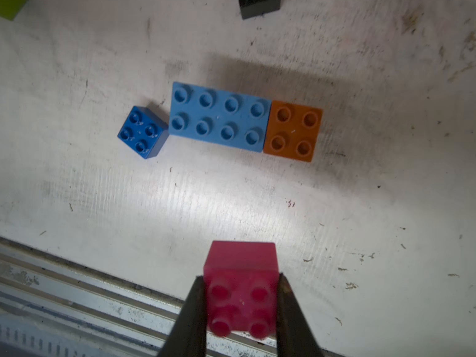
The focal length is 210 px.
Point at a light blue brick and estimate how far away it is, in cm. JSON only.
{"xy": [225, 117], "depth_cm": 13.3}
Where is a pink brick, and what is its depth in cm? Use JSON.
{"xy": [241, 272], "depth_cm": 8.9}
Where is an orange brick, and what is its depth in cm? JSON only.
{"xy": [295, 120], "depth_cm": 12.9}
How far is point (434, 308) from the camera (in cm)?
20.5
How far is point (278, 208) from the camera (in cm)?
20.1
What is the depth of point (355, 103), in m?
0.180
